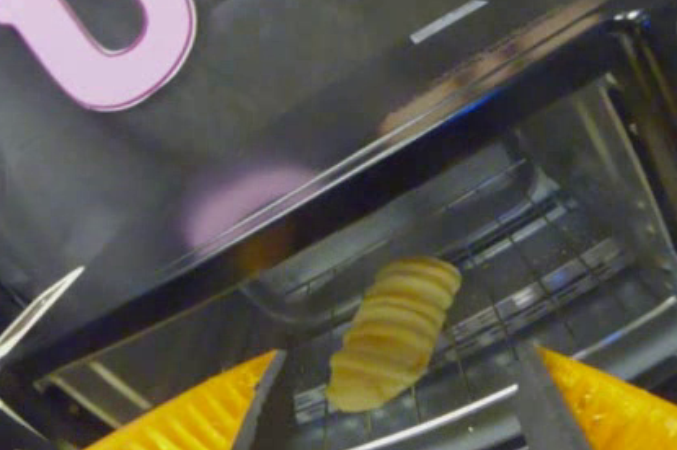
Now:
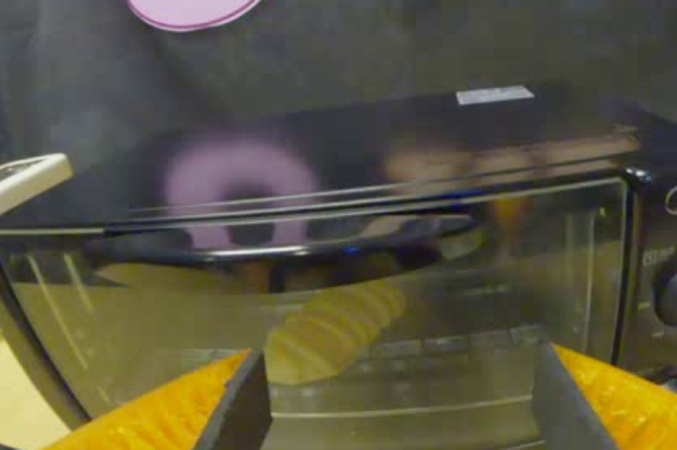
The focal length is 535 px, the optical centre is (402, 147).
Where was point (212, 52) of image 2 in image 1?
[176, 111]
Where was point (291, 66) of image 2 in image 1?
[259, 85]
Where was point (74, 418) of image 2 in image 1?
out of view
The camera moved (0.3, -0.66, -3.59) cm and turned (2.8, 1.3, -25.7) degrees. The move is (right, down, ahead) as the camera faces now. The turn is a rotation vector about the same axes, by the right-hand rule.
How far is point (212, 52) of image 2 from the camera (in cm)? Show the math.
Same point in image 1: (176, 111)
Lens distortion: too large to triangulate
Depth by eye ≈ 69.3 cm
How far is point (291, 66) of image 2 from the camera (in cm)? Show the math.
Same point in image 1: (259, 85)
Lens distortion: too large to triangulate
Depth by eye ≈ 68.6 cm
